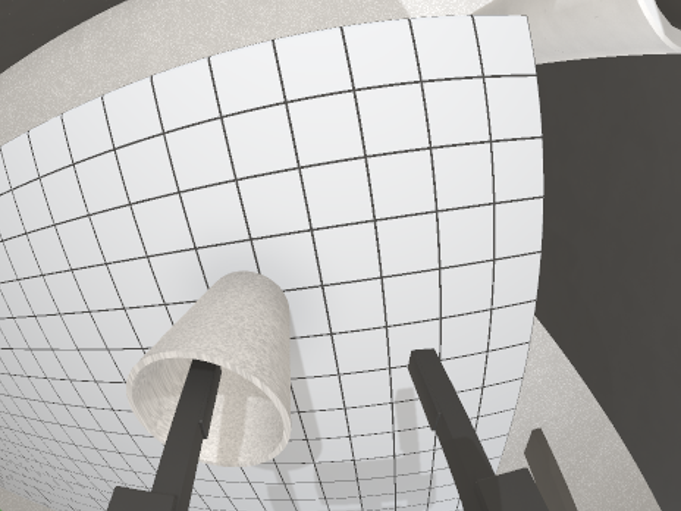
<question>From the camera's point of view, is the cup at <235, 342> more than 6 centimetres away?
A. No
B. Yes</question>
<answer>B. Yes</answer>
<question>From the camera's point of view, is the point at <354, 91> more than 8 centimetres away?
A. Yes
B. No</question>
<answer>A. Yes</answer>
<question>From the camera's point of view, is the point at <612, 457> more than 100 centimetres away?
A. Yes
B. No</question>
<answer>A. Yes</answer>
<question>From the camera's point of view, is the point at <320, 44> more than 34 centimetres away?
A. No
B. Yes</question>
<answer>A. No</answer>
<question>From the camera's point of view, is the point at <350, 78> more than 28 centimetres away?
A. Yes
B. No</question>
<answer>B. No</answer>
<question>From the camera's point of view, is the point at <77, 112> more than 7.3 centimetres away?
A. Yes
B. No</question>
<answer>A. Yes</answer>
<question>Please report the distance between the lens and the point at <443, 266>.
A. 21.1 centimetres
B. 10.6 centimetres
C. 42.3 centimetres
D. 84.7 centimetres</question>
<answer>A. 21.1 centimetres</answer>
